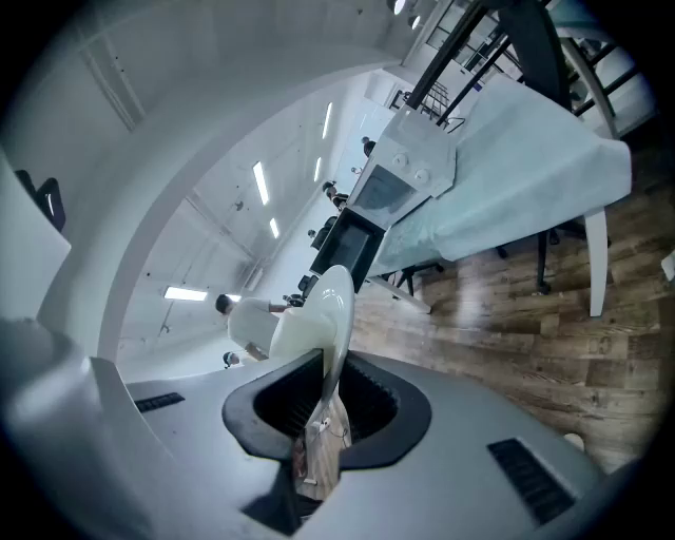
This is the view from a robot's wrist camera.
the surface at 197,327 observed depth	399.1 centimetres.
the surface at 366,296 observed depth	280.0 centimetres.
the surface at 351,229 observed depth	75.5 centimetres.
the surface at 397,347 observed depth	137.9 centimetres.
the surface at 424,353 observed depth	103.5 centimetres.
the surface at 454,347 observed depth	82.8 centimetres.
